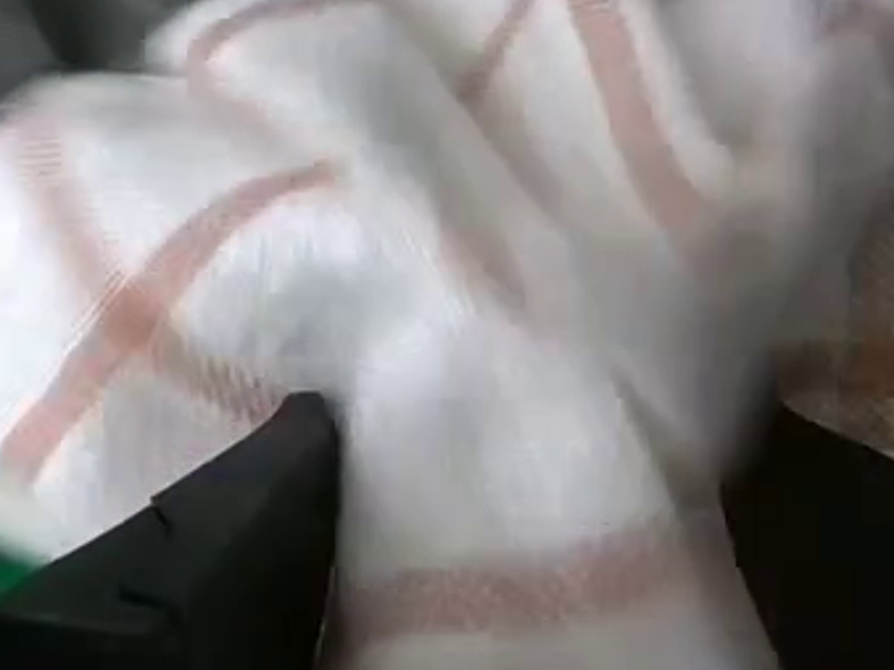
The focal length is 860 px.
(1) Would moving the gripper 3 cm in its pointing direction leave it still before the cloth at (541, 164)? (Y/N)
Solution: N
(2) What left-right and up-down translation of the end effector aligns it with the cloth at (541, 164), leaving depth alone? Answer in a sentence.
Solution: That's 0.2 cm right and 3.3 cm up.
